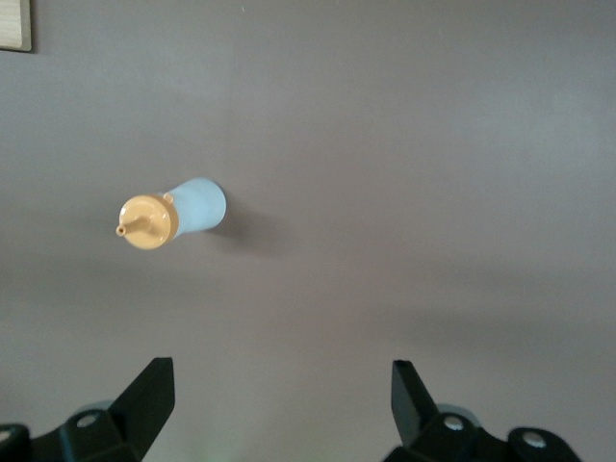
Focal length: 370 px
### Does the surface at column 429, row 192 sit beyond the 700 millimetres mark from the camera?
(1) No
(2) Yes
1

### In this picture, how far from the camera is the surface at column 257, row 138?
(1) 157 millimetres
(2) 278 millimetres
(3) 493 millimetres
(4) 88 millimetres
3

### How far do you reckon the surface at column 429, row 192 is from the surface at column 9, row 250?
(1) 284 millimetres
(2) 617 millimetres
2

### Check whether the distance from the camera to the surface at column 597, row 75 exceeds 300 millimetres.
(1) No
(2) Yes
2

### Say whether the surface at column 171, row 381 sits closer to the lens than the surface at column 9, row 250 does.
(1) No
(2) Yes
2

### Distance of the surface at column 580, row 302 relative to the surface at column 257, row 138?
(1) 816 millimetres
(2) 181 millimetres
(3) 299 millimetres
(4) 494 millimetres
4

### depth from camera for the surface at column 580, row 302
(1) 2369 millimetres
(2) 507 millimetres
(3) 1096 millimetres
2

